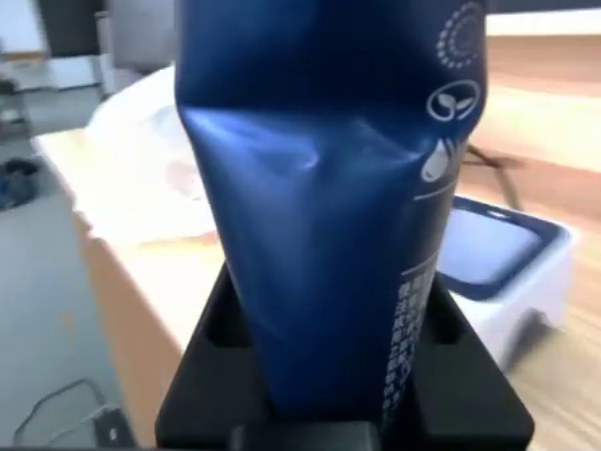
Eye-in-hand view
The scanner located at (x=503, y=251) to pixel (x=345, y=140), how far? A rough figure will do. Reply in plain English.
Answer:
The Euclidean distance from the scanner located at (x=503, y=251) to pixel (x=345, y=140) measures 23 cm.
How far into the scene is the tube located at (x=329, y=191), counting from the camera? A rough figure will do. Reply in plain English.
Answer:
The distance between the lens and the tube located at (x=329, y=191) is 5 cm.
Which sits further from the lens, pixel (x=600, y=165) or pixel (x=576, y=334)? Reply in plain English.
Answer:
Depth comparison of pixel (x=576, y=334) and pixel (x=600, y=165): the farther is pixel (x=600, y=165).
